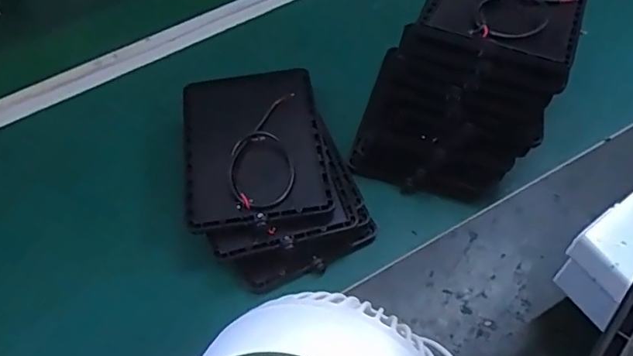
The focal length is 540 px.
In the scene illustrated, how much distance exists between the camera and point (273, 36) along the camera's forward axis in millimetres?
682

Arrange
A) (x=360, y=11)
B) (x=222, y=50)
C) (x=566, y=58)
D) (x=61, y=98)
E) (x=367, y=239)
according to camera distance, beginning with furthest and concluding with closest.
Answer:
1. (x=360, y=11)
2. (x=222, y=50)
3. (x=61, y=98)
4. (x=367, y=239)
5. (x=566, y=58)

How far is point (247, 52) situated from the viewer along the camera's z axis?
67.2cm

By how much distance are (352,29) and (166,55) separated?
0.253m

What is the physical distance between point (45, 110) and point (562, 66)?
0.495 m

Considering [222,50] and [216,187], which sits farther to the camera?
[222,50]

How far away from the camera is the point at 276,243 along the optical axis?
418 millimetres

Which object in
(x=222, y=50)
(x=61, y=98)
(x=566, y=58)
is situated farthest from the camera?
(x=222, y=50)

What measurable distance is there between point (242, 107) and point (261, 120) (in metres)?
0.021

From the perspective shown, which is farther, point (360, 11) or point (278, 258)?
point (360, 11)

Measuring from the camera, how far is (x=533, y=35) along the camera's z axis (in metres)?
0.426

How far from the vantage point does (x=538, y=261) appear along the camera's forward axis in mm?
422

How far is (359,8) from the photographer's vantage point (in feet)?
2.358

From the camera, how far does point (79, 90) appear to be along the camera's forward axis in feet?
1.928

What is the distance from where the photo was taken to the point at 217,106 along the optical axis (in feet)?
1.561

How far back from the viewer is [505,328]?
1.288 feet

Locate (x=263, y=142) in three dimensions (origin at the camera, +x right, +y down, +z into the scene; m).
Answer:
(-0.046, -0.031, 0.465)

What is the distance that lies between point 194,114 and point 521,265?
300 mm

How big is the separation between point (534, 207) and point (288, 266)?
20.7 centimetres

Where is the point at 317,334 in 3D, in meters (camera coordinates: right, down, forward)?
(0.000, 0.076, 0.261)

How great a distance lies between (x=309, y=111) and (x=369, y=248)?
13.2 cm

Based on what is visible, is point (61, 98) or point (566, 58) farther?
point (61, 98)

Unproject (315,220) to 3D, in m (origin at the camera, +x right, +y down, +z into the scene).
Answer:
(-0.001, 0.034, 0.430)
